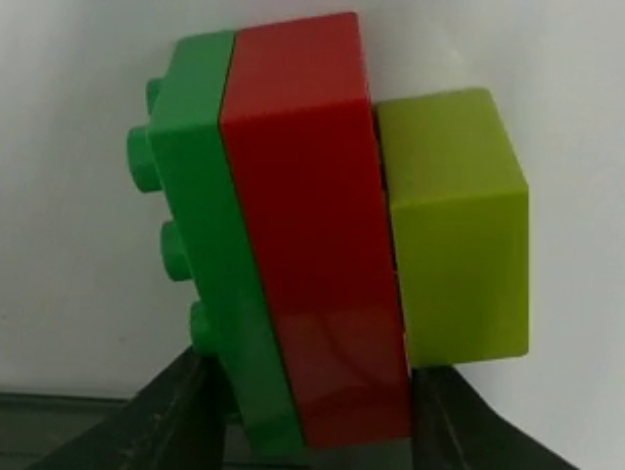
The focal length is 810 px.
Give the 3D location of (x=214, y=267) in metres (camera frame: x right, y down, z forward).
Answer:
(-0.014, 0.005, 0.116)

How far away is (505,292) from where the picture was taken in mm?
117

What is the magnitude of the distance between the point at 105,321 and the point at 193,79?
0.066m

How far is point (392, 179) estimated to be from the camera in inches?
4.50

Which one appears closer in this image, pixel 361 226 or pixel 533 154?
pixel 361 226

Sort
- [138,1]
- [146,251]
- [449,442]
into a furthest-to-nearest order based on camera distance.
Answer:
1. [146,251]
2. [138,1]
3. [449,442]

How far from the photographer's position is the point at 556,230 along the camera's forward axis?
149mm

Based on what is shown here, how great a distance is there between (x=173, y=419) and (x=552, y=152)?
0.079m

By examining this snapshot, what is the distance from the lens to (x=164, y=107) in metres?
0.108

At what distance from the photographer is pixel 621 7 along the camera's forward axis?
125 millimetres

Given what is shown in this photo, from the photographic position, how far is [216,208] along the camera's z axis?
11.0cm

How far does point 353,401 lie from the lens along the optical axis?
132mm

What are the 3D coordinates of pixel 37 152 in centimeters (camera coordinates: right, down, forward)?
(-4.7, -1.4, 14.1)

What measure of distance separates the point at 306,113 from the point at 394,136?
26mm

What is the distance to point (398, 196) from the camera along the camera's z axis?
0.111 metres

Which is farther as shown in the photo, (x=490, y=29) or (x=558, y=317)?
(x=558, y=317)

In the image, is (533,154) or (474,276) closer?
(474,276)

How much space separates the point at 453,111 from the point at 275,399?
2.15 inches

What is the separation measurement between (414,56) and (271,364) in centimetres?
5.4

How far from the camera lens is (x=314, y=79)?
0.353ft

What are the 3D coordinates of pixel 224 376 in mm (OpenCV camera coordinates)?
(-15, 25, 140)

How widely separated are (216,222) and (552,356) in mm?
89

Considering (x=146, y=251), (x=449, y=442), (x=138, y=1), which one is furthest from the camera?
(x=146, y=251)
